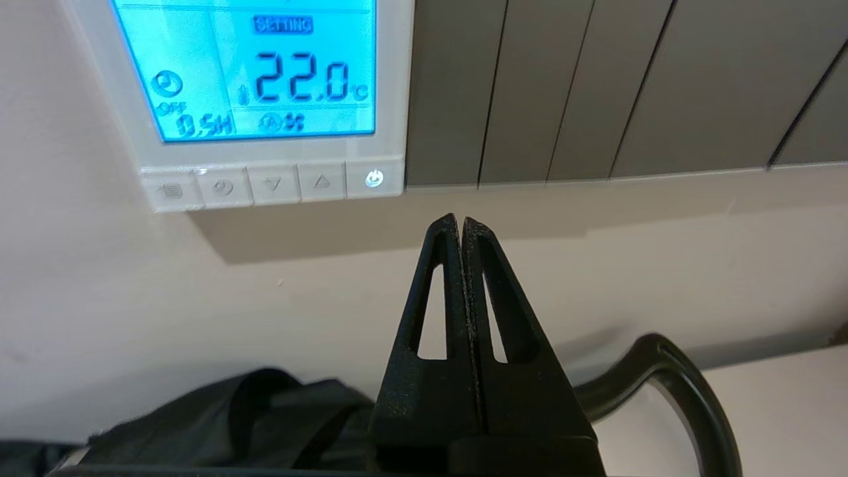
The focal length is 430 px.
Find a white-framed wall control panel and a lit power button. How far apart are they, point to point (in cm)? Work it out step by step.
White-framed wall control panel: pixel (391, 80), depth: about 13.3 cm
Lit power button: pixel (375, 177), depth: about 15.4 cm
Offset in the image plane: about 2.8 cm
Depth offset = 15.4 - 13.3 = 2.1 cm
Total distance = sqrt(offset in the image plane^2 + depth offset^2) = sqrt(2.8^2 + 2.1^2) = 3.5 cm
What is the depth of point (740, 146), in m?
0.19
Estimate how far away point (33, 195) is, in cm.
14.7
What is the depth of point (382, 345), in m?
0.25
